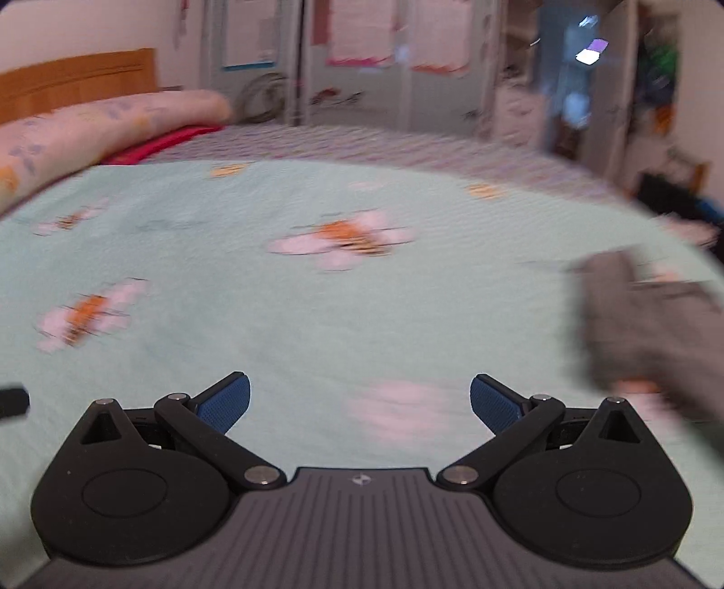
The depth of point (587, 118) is 237.5 cm.
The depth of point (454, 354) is 27.4 cm.
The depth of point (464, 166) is 87.2 cm.
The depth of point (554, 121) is 273.9 cm.
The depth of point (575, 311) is 33.0 cm.
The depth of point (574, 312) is 32.8 cm.
